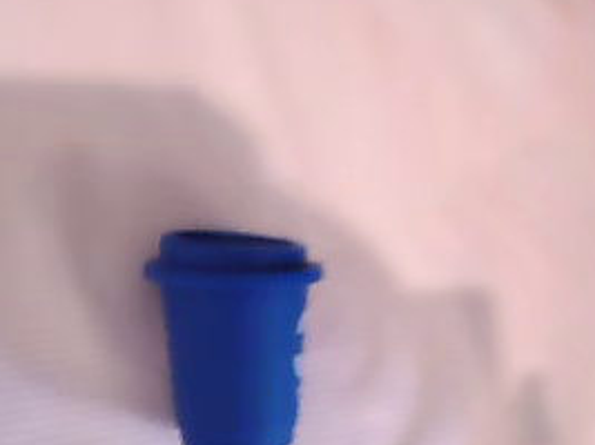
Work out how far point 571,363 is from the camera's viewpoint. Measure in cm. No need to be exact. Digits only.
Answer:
27
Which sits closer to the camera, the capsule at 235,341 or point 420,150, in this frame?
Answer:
capsule at 235,341
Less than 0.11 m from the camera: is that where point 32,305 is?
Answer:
no
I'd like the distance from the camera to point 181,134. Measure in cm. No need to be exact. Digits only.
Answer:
23
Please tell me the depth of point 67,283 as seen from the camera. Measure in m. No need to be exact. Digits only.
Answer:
0.21
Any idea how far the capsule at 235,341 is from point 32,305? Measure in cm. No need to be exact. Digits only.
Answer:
4
